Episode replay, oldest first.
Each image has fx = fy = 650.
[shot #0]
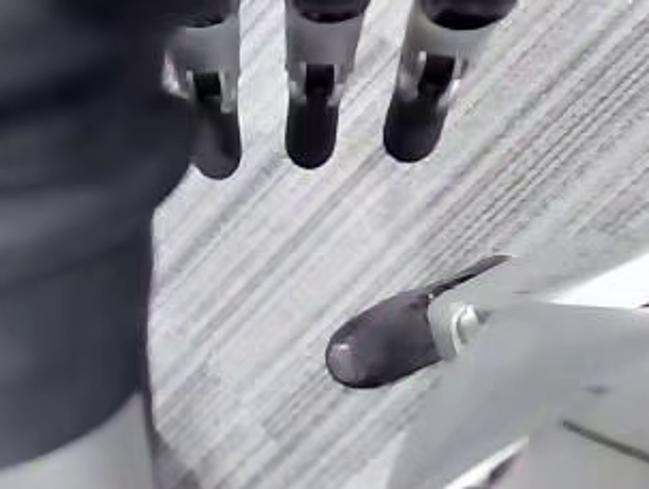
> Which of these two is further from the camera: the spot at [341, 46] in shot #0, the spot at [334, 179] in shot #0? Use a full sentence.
Depth comparison of the spot at [341, 46] in shot #0 and the spot at [334, 179] in shot #0: the farther is the spot at [334, 179] in shot #0.
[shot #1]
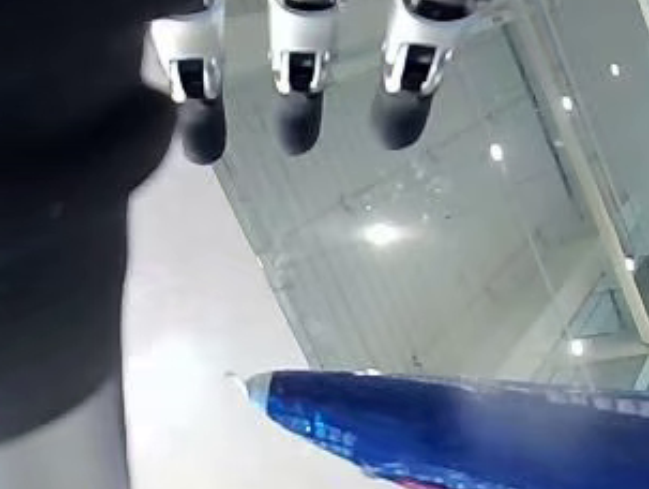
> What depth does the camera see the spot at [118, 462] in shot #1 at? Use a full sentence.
Relative to the camera, the spot at [118, 462] in shot #1 sits at a depth of 8.1 centimeters.
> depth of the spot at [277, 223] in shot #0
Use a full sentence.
The range from the camera to the spot at [277, 223] in shot #0 is 64.4 centimeters.
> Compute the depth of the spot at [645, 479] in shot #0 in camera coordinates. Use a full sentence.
The distance from the camera to the spot at [645, 479] in shot #0 comes out to 9.9 centimeters.
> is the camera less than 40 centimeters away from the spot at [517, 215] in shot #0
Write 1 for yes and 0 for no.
0
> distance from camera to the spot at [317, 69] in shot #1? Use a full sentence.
Seen from the camera, the spot at [317, 69] in shot #1 lies at a depth of 17.5 centimeters.
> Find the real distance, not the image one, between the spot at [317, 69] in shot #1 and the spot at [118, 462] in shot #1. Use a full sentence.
Going straight from the spot at [317, 69] in shot #1 to the spot at [118, 462] in shot #1 covers 12.3 centimeters.
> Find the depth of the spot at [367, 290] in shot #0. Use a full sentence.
The camera sees the spot at [367, 290] in shot #0 at a depth of 61.7 centimeters.
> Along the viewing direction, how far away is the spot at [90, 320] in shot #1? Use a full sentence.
Looking through the camera, the spot at [90, 320] in shot #1 is about 7.0 centimeters away.
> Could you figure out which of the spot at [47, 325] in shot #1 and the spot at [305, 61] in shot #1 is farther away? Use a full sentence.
Between the spot at [305, 61] in shot #1 and the spot at [47, 325] in shot #1, the one that lies farther from the camera is the spot at [305, 61] in shot #1.
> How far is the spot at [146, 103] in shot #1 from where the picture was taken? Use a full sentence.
The z-distance from the camera to the spot at [146, 103] in shot #1 is 6.9 centimeters.
